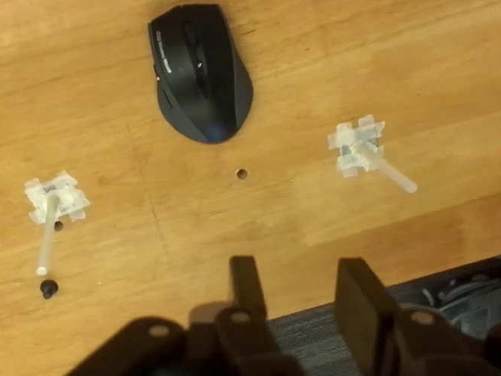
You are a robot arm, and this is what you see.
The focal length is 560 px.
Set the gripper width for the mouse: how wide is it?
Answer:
Best guess: 6.4 centimetres.
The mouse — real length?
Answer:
Best guess, 10.2 centimetres.
